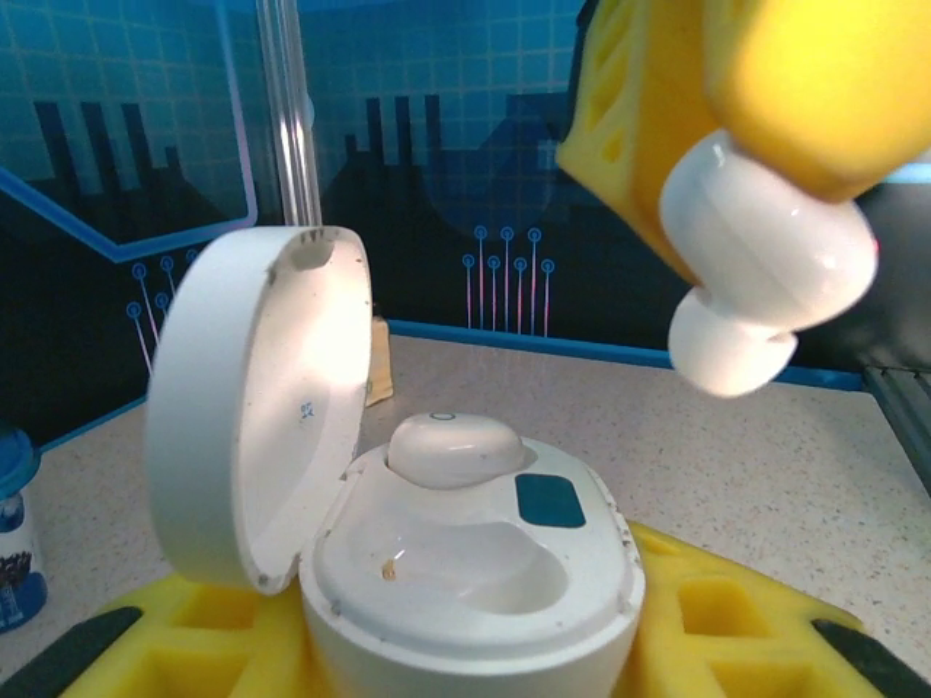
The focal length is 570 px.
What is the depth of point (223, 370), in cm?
4.6
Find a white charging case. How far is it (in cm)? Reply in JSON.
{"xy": [496, 588], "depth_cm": 5.9}
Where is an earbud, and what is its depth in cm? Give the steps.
Position in the image: (441, 451)
Edges: (389, 451), (524, 451)
Size in the image = 524 - 389 = 135 px
Physical size ~ 2.0 cm
Distance = focal length * physical size / size in the image = 570 * 2.0 / 135 = 8.4 cm
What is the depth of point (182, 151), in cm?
65.0
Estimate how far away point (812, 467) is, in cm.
45.0
